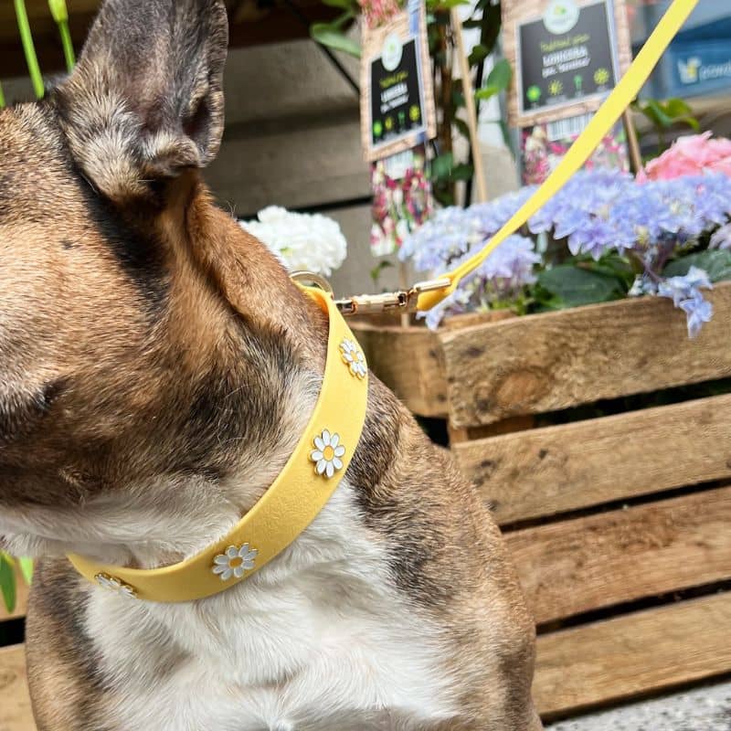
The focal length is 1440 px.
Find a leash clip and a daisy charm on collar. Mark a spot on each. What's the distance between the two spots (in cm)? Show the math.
Leash clip: at (389, 299), depth ≈ 76.4 cm
Daisy charm on collar: at (327, 454), depth ≈ 64.4 cm
Difference across the image ≈ 8.1 cm
Depth difference = 76.4 - 64.4 = 12.0 cm
Straight-line distance = sqrt(difference across the image^2 + depth difference^2) = sqrt(8.1^2 + 12.0^2) = 14.5 cm
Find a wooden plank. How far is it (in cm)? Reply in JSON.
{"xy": [407, 364], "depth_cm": 94.1}
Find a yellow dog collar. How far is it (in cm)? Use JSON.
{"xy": [280, 498], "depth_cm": 63.2}
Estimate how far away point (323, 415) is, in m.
0.645
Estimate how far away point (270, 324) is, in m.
0.645
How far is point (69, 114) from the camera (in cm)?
61.6
